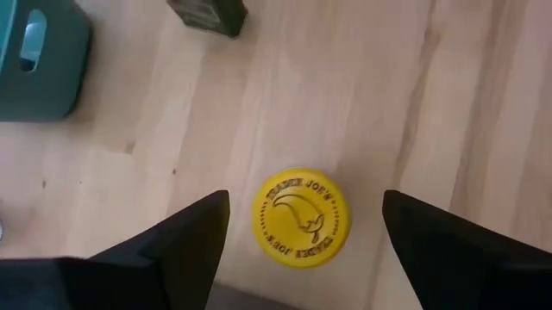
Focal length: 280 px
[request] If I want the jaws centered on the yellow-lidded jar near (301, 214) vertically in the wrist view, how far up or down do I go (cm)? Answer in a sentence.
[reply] Nudge it 1.5 cm down.
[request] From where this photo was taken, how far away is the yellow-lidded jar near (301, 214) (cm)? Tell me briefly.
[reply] Depth: 13.2 cm.
